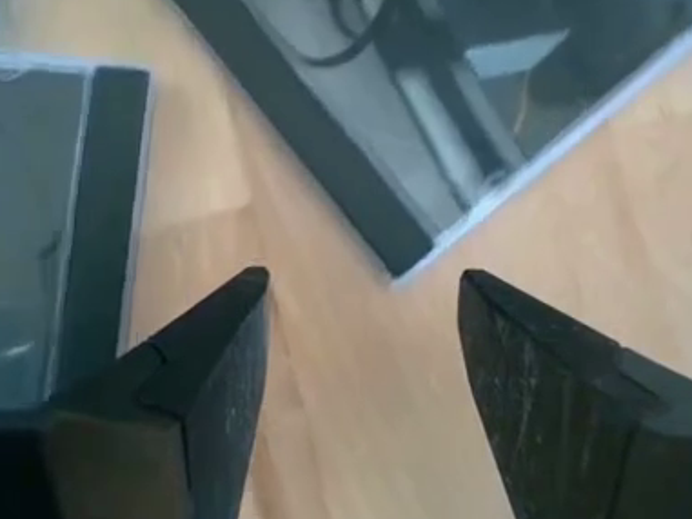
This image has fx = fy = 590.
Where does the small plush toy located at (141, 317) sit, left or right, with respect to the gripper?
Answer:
I can't find the small plush toy in this picture.
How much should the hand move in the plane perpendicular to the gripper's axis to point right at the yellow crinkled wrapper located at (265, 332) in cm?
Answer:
The camera can't see the yellow crinkled wrapper from here.
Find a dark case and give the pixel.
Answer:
(456, 55)
